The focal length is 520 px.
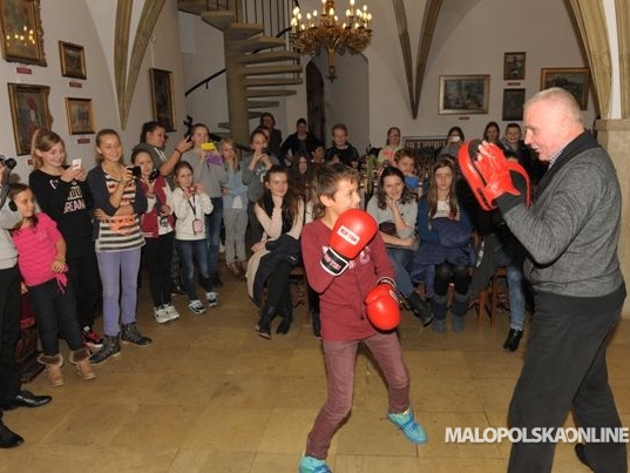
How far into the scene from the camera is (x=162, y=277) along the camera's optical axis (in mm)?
5031

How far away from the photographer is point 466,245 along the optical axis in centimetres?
457

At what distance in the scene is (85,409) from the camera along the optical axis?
3538mm

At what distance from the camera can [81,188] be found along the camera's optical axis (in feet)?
13.3

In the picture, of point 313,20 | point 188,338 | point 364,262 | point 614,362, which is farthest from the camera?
point 313,20

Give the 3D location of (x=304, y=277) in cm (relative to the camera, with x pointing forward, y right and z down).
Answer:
(484, -10, 38)

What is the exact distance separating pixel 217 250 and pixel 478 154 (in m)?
4.36

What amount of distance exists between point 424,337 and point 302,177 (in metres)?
1.88

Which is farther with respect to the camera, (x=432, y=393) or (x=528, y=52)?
(x=528, y=52)

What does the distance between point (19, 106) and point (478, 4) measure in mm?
9043

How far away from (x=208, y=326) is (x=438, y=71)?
8306 mm

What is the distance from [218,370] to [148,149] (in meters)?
2.57

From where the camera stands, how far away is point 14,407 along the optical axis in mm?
3546

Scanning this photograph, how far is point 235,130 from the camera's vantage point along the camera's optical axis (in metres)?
9.69

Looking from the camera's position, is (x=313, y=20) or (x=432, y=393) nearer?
(x=432, y=393)

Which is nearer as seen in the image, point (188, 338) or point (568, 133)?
point (568, 133)

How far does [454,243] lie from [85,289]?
3108 mm

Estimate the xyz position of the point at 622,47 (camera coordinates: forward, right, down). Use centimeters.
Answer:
(451, 267, -164)

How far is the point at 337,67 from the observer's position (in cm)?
1301

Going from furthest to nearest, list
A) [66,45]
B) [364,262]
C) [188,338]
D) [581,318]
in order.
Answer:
[66,45], [188,338], [364,262], [581,318]

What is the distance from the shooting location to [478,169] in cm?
217

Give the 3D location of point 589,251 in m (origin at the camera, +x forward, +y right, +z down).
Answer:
(2.06, 1.09, 0.06)

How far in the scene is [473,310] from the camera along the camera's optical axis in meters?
5.15
